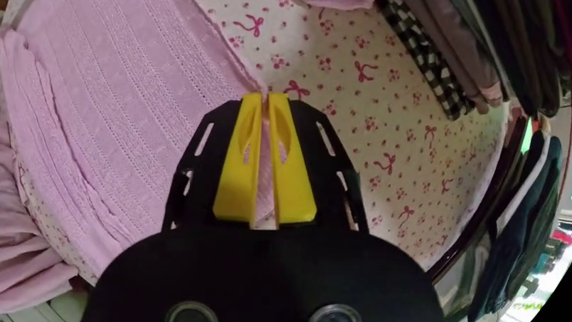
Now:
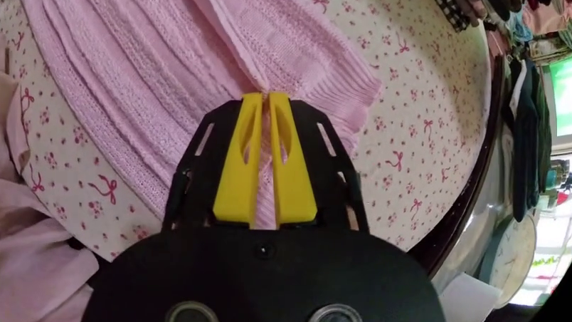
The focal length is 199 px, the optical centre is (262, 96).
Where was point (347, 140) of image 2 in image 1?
hidden
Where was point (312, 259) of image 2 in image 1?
on the gripper
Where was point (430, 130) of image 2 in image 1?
hidden
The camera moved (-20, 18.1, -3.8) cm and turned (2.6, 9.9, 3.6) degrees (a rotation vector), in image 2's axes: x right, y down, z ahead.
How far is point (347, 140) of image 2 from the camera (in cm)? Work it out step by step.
In image 1: hidden, so can't triangulate
Estimated depth ≈ 20.2 cm
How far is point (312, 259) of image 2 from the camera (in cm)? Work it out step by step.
In image 1: it moves with the camera, so can't triangulate
Estimated depth ≈ 4.2 cm
